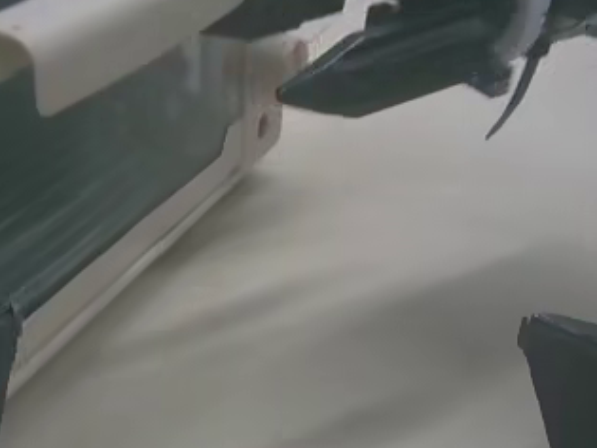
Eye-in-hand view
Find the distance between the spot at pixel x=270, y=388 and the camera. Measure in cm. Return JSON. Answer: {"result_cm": 30.4}
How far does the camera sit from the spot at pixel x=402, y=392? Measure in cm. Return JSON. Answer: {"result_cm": 30.6}
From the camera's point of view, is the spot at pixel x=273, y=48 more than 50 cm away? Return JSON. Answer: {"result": false}
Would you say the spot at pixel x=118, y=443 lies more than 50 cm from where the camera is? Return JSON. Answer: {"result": false}
